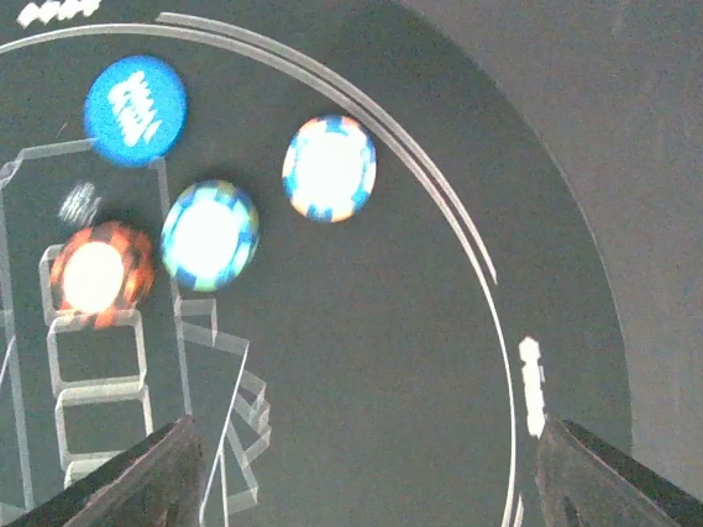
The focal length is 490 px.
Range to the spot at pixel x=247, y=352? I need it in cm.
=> Its depth is about 22.6 centimeters.
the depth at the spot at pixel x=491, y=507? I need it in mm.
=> It's 213 millimeters away.
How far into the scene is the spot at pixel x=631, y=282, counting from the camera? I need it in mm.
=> I'd estimate 213 millimeters.
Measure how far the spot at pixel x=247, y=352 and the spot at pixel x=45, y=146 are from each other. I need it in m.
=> Close to 0.144 meters.
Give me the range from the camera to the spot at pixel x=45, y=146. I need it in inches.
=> Estimated at 9.4 inches.
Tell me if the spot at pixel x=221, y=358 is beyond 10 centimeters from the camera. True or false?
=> true
